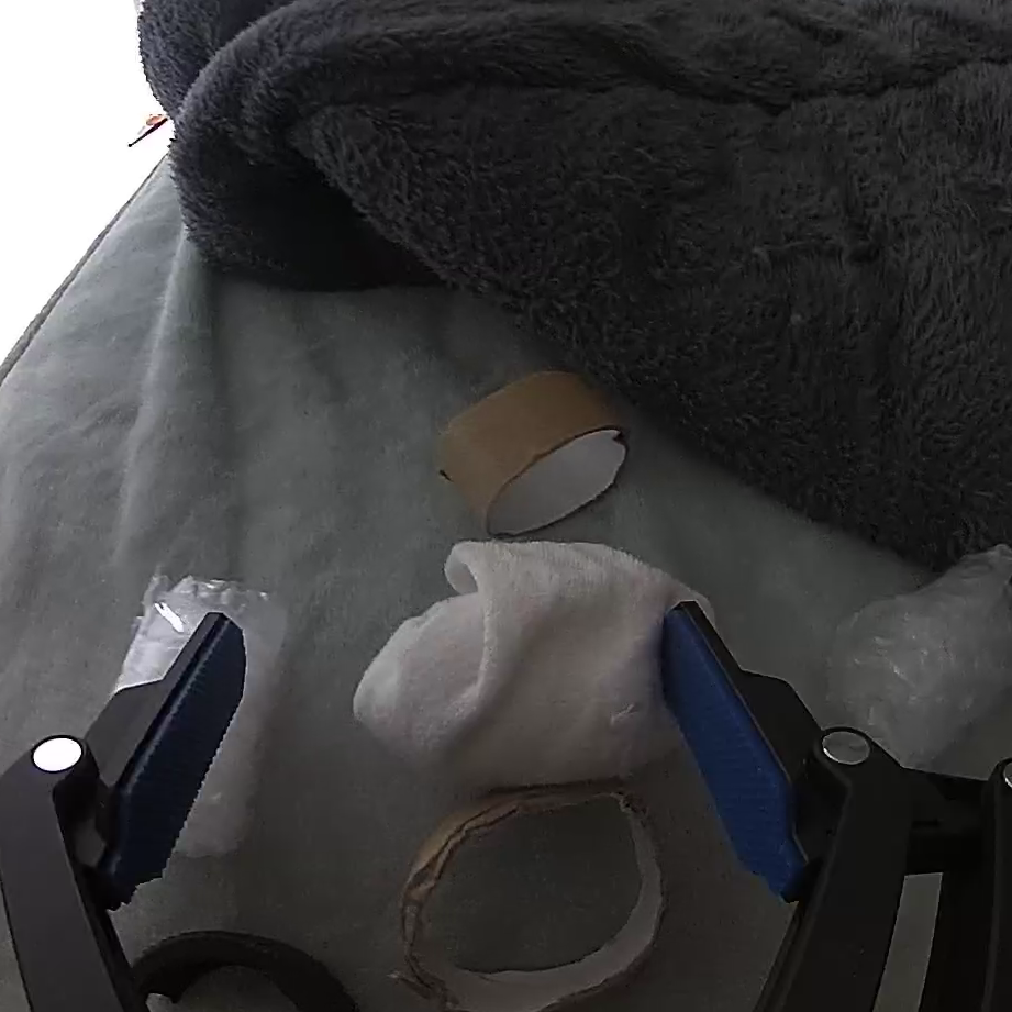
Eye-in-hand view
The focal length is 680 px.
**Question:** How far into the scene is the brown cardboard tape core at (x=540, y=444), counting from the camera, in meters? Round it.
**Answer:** approximately 0.15 meters

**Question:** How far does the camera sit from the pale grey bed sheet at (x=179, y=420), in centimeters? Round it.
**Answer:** approximately 21 centimeters

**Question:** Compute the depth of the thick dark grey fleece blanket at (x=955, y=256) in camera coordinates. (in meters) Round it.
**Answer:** approximately 0.14 meters

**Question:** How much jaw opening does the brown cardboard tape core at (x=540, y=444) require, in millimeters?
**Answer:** approximately 41 millimeters

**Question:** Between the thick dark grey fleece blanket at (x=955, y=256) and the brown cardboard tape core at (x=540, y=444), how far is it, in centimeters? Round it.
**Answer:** approximately 12 centimeters

